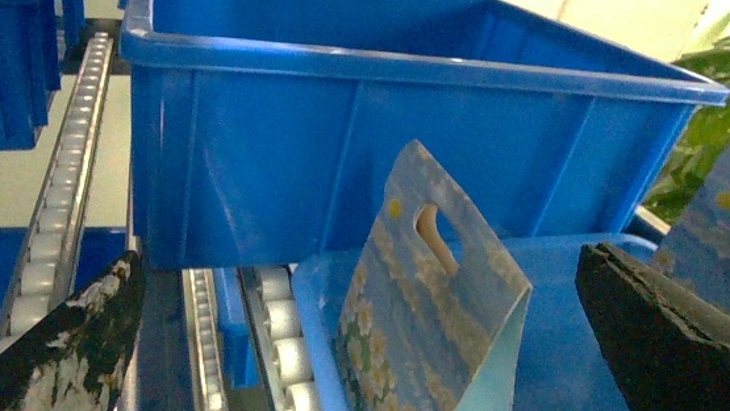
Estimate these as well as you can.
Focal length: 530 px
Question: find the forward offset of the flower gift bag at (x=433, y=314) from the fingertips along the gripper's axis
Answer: 9.9 centimeters

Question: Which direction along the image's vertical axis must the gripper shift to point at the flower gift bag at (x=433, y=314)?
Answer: down

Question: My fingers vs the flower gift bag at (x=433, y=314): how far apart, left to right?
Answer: 4.3 centimeters right

